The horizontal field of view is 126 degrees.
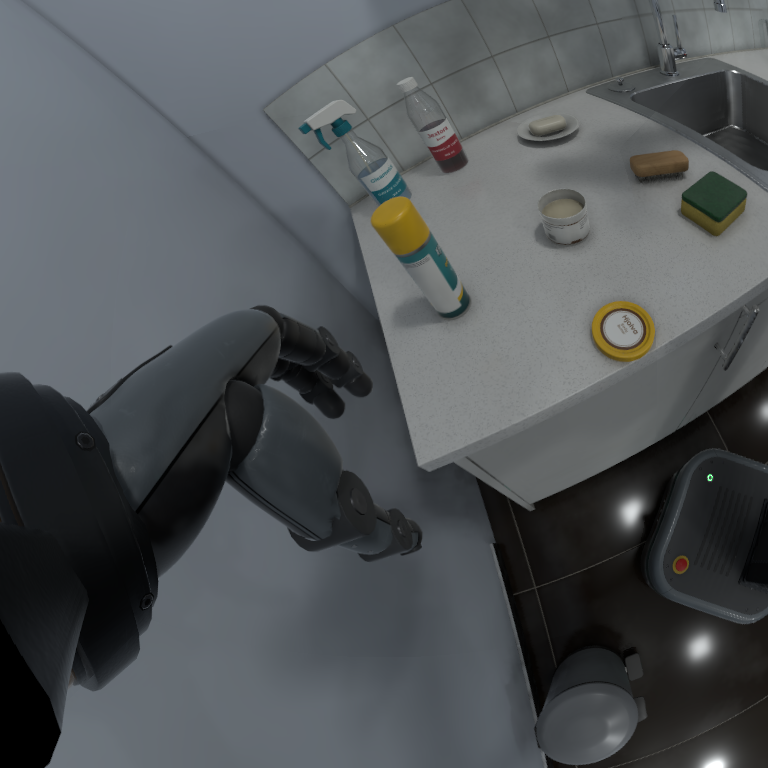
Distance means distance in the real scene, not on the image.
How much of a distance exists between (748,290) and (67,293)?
27.26 inches

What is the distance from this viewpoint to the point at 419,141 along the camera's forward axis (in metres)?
0.612

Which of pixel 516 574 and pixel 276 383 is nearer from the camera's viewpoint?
pixel 276 383

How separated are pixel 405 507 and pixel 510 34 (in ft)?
3.232

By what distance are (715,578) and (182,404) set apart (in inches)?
42.31

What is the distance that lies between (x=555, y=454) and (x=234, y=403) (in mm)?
632

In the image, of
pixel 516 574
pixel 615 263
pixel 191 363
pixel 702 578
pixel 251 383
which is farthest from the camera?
pixel 516 574

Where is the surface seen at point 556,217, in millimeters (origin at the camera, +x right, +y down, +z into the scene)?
(215, -208, 364)

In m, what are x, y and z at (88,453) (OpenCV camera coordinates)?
(-0.048, 0.011, 0.041)

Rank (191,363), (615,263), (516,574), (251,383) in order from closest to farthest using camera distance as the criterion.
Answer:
1. (191,363)
2. (251,383)
3. (615,263)
4. (516,574)

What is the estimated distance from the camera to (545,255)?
1.278 feet

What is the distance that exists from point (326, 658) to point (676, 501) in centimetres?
88.8

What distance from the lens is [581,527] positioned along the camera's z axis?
0.948 metres

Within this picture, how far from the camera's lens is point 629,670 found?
60.3cm

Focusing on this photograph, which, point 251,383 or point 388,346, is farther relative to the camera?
point 388,346

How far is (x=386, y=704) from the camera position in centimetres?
31.1

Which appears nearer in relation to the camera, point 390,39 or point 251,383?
point 251,383

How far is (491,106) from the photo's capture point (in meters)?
0.553

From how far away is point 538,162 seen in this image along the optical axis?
0.469 meters

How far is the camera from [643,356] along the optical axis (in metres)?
0.278

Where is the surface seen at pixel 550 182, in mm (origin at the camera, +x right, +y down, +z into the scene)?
(259, -314, 436)

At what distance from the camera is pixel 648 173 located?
321 millimetres

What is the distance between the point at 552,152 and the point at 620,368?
429mm
